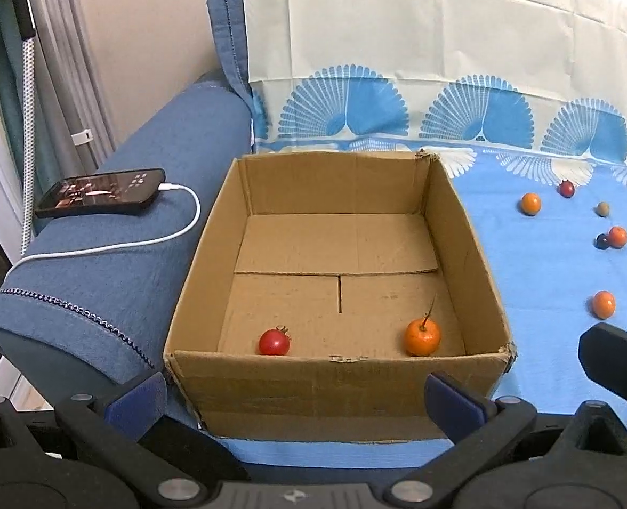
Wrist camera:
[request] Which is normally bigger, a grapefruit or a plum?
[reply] A grapefruit
[request] How far is the orange fruit located at 422,337 from where the picture was taken, in mm? Tell me briefly.
[reply] Somewhere near 373 millimetres.
[request] Figure out the depth difference between point 350,283 and the closer red tomato located at 274,342
In mm, please. Tell me briefly.
[reply] It's 99 millimetres farther away.
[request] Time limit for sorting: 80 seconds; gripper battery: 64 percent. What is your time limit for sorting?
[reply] 80 seconds
[request] i need the depth for the open brown cardboard box located at 341,376
In mm, please. Tell me briefly.
[reply] Roughly 286 millimetres.
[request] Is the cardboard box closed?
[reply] No, the top of the box is open.
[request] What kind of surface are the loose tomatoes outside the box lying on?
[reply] A blue patterned cloth
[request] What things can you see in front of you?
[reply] I can see a cardboard box, small tomatoes, a phone with a white cable, a blue armrest and a patterned cloth.
